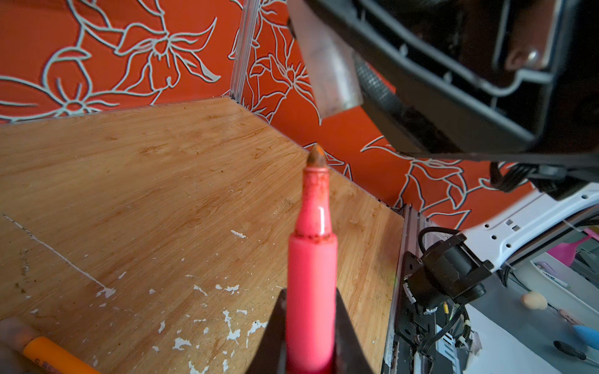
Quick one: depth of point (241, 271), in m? Around 0.331 metres.
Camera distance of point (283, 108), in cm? Around 76.4 centimetres.
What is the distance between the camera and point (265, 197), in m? Around 0.469 metres.
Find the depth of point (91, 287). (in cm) Around 25.2 centimetres.
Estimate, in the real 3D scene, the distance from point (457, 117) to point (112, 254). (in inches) Around 15.5 inches.
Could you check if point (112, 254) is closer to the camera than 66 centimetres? Yes.
